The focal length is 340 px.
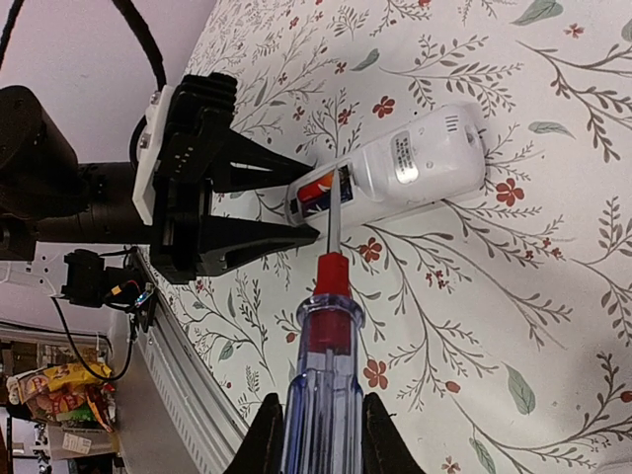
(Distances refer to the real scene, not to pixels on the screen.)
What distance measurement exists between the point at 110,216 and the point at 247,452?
0.570 ft

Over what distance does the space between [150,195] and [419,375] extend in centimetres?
17.3

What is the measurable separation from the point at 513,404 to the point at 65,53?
81.8 cm

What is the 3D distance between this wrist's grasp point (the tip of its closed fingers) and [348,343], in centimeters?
2.2

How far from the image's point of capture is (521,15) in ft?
0.469

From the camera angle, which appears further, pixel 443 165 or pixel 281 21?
pixel 281 21

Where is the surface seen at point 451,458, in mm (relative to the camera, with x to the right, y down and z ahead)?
(69, 114, 137)

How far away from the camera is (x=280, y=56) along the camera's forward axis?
1.060ft

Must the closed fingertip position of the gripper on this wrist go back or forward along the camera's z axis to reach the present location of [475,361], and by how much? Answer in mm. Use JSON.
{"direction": "forward", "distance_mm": 49}

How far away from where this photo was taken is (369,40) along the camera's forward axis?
23.0cm

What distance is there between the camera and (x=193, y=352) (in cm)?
34.9

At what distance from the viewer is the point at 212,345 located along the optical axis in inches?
12.58

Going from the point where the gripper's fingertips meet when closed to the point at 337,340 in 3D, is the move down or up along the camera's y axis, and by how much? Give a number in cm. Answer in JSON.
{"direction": "up", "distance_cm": 2.0}

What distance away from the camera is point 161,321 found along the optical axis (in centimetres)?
43.8

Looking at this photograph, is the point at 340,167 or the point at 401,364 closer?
the point at 401,364

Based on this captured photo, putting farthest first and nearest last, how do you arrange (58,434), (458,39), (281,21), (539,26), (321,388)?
(58,434), (281,21), (458,39), (539,26), (321,388)

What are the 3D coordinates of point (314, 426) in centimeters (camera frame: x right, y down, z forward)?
(-0.1, 4.7, 7.4)

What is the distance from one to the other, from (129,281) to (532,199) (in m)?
0.546

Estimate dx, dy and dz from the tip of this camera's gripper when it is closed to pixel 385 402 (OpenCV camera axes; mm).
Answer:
(37, 42, 79)

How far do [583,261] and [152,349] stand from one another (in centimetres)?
51.8

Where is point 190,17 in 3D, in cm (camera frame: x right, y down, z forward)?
(-28.4, -48.6, 60.7)

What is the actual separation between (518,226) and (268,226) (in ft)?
0.462

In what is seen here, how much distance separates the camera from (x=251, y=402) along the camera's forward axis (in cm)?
26.0

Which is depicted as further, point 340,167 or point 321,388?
point 340,167

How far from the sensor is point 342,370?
0.303 ft

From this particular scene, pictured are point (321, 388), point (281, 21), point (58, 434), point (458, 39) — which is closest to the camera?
point (321, 388)

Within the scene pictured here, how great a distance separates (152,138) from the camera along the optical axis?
124mm
